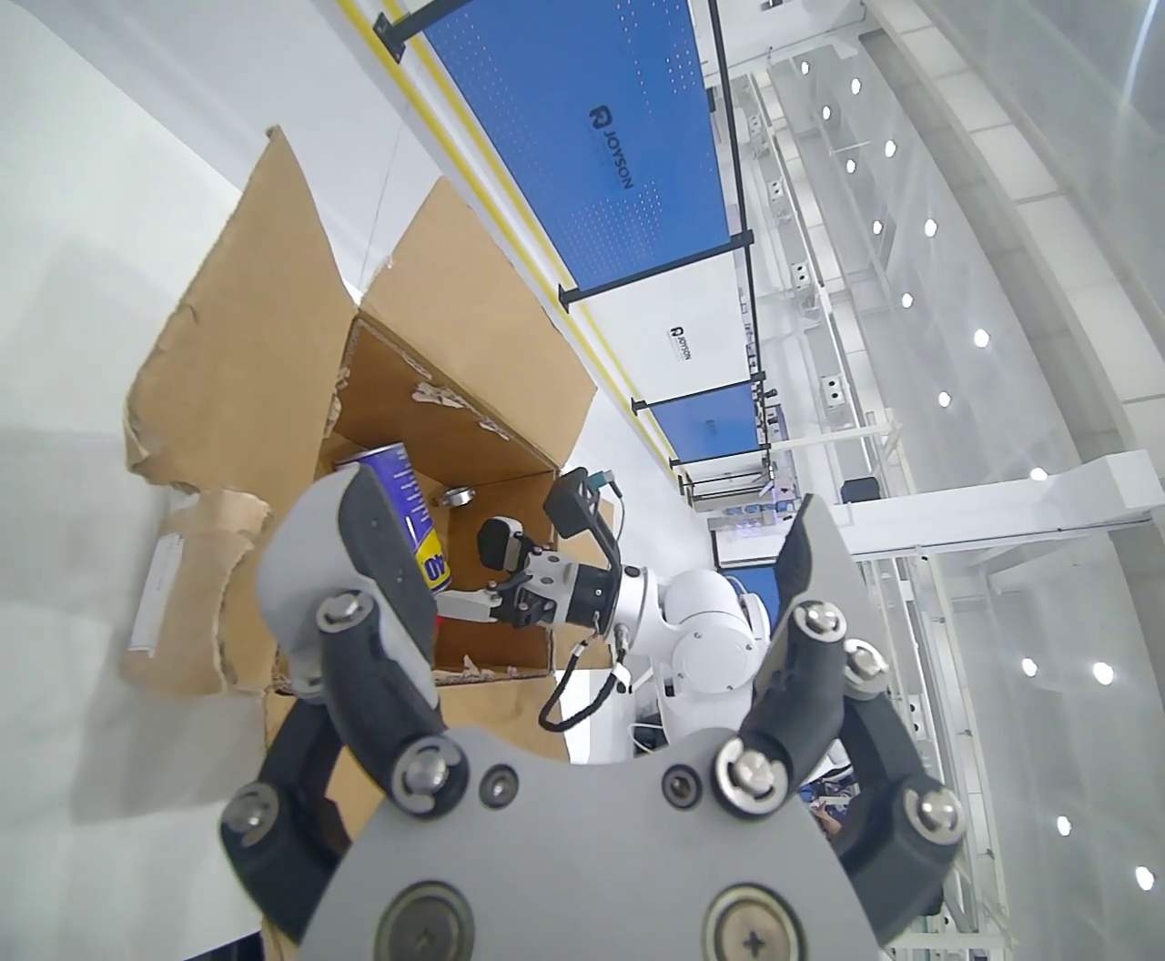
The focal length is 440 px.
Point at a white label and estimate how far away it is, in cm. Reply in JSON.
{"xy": [167, 551], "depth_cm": 27.7}
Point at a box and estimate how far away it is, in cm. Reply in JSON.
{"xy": [265, 379], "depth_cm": 18.5}
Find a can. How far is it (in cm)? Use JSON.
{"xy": [390, 465], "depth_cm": 41.7}
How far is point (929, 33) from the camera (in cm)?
466.0
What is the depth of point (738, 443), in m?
4.414
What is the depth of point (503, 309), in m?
0.397
